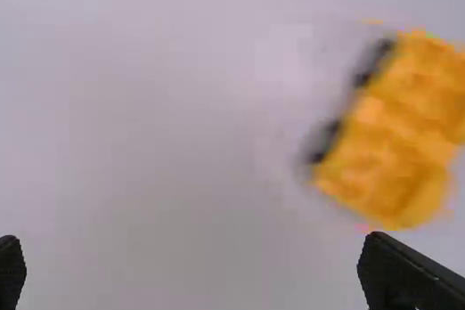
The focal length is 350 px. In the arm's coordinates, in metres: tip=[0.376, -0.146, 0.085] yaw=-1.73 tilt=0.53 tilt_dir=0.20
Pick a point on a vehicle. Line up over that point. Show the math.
Vehicle: at (388, 146)
Where the gripper would land: (230, 191)
Gap right in the picture: about 0.081 m
Gap up in the picture: about 0.027 m
Picture right, in the arm's axes = (cos(yaw), sin(yaw)) = (cos(-1.73), sin(-1.73)) = (-0.159, -0.987)
Picture up, in the arm's axes = (-sin(yaw), cos(yaw)) = (0.987, -0.159)
Move = gap right * picture right + gap up * picture up = 0.081 * (-0.159, -0.987) + 0.027 * (0.987, -0.159) = (0.014, -0.084) m
Target = tip + move = (0.376, -0.146) + (0.014, -0.084) = (0.390, -0.230) m
Length of the move = sqrt(0.014^2 + (-0.084)^2) = 0.085 m
Lined up to begin with (within 0.02 m)? 0.085 >= 0.02, so no
